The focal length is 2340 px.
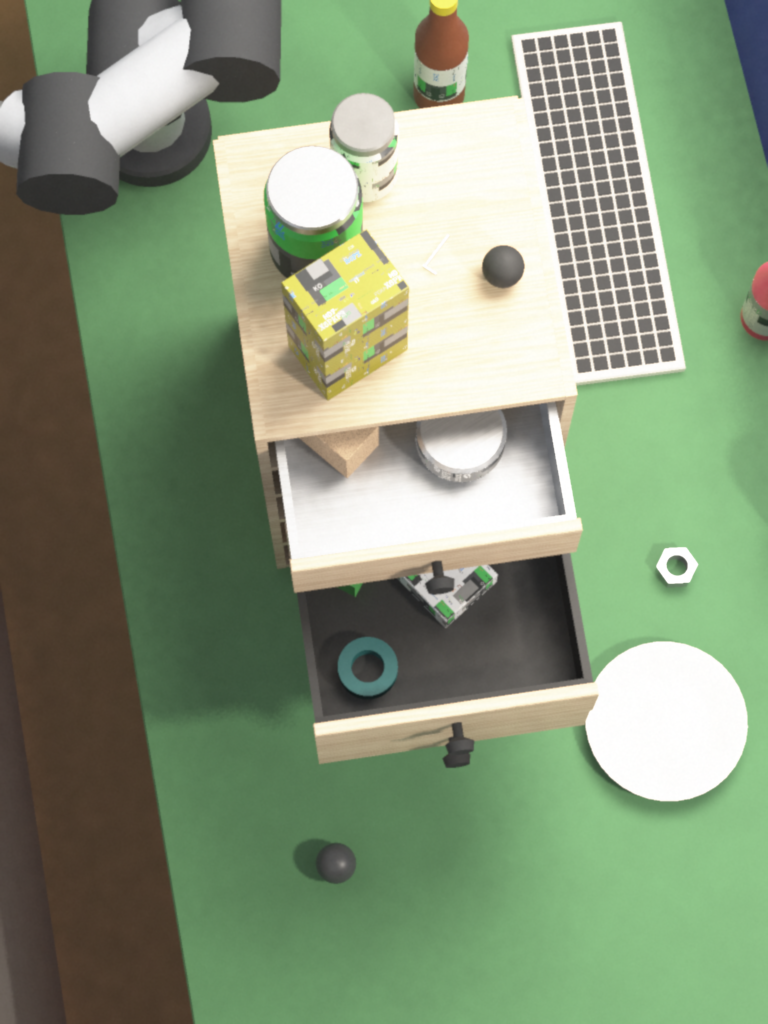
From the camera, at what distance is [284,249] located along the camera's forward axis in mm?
2102

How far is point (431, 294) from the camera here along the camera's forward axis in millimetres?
2172

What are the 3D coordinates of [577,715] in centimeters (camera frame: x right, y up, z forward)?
(18.8, -19.7, 227.2)

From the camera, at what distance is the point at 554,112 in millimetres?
2703

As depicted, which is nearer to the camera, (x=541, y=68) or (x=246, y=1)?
(x=246, y=1)

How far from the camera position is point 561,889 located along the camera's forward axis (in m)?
2.47

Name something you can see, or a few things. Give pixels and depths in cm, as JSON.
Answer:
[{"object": "jar", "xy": [310, 206], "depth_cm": 205.1}, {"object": "plate", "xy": [667, 721], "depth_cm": 251.6}]

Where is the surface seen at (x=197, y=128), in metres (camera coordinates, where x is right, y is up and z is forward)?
(-0.213, 0.438, 2.677)

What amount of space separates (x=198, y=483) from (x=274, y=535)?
7.44 inches

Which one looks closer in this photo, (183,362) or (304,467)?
(304,467)

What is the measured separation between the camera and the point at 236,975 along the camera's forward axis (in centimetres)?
244.4

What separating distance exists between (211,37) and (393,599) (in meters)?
0.62

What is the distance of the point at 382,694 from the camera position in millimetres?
2237

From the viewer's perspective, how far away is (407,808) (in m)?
2.49

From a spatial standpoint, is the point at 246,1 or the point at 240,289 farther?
the point at 246,1

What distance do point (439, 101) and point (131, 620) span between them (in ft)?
2.27

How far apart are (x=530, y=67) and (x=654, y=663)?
2.354 ft

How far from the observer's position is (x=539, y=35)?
8.968ft
